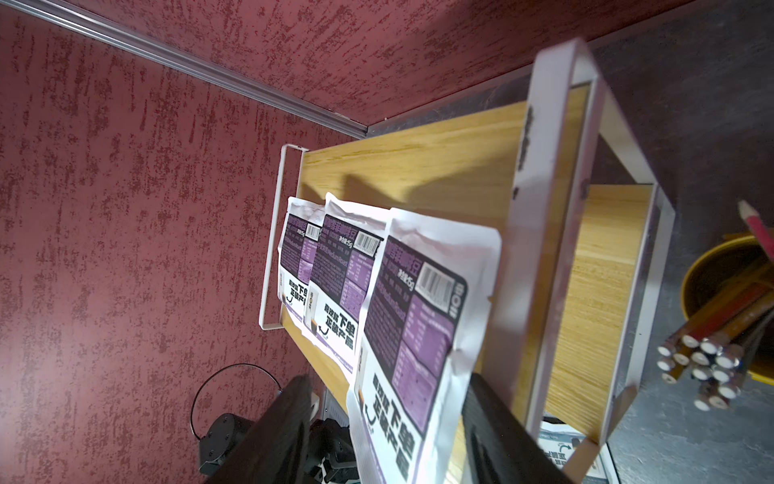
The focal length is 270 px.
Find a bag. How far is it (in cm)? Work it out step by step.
Position in the image: (350, 244)
Opposite edges: (328, 355), (358, 203)
Size in pixels = sqrt((358 - 328)**2 + (355 - 203)**2) = 155 px
True size ~ 11.1 cm
Distance = focal length * true size / size in pixels = 270 * 11.1 / 155 = 19.3 cm
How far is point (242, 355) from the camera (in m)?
0.756
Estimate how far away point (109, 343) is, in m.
0.589
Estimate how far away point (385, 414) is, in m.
0.123
